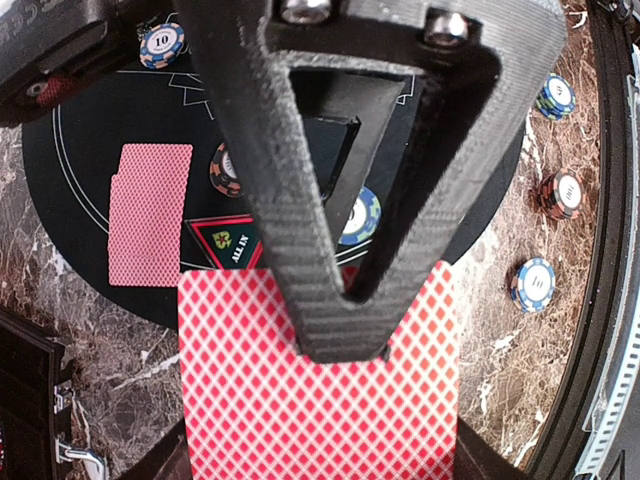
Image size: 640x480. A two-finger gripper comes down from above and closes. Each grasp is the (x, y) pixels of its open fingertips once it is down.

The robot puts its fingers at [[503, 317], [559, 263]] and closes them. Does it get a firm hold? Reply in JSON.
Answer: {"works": true}

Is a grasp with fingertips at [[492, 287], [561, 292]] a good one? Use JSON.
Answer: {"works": true}

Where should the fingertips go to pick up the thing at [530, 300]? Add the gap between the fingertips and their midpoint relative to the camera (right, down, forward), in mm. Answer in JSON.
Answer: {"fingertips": [[524, 326], [534, 246]], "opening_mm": 66, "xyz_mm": [179, 37, 239]}

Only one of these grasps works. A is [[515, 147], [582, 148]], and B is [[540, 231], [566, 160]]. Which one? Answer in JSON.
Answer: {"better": "B", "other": "misses"}

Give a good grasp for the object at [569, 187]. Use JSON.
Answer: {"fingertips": [[546, 160], [564, 231]]}

